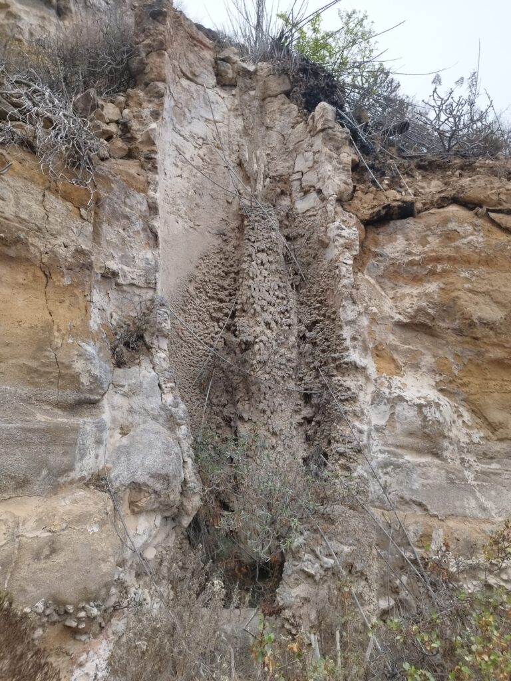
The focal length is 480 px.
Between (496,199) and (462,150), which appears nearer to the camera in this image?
(496,199)

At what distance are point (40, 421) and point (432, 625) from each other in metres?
2.21

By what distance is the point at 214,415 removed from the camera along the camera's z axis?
3.58 metres

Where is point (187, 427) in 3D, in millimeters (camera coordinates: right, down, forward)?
(-429, 551, 3047)

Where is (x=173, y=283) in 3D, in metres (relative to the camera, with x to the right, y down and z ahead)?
(-0.63, -0.44, 3.69)

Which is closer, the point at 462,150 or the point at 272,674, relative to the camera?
the point at 272,674

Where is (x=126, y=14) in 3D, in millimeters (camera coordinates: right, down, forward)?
(-1185, -2998, 4418)

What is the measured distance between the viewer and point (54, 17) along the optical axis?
429 centimetres

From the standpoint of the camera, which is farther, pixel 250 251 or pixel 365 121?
pixel 365 121

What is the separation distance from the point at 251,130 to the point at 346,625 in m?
4.09

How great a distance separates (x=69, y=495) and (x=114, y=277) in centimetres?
142

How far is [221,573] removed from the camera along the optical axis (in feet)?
9.62

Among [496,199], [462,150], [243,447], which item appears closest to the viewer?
[243,447]

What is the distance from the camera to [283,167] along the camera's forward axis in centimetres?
439

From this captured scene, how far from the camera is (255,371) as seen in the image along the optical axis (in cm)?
359

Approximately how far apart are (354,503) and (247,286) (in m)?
1.80

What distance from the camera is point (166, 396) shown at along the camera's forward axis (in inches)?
119

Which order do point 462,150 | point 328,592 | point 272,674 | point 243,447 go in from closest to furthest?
1. point 272,674
2. point 328,592
3. point 243,447
4. point 462,150

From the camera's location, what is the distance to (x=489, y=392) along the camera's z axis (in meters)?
3.49

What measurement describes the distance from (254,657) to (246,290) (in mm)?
2447

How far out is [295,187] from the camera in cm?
427

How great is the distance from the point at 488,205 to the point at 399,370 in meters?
1.63

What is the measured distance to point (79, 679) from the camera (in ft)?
6.82
